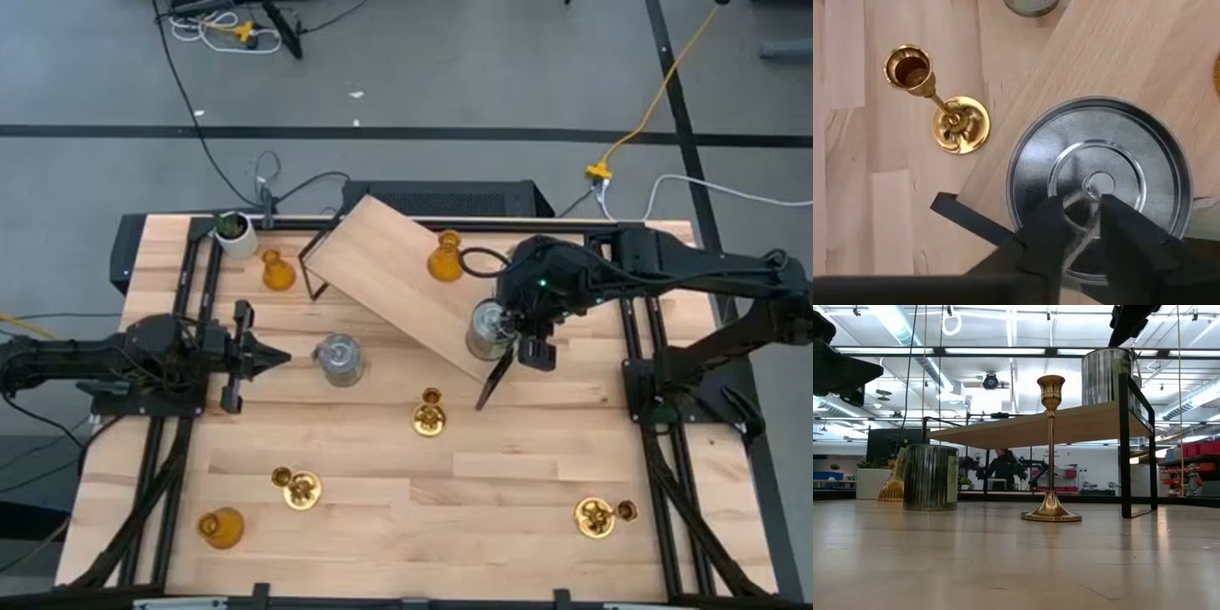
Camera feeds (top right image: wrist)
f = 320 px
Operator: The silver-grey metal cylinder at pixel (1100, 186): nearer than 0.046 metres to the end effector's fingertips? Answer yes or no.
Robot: yes
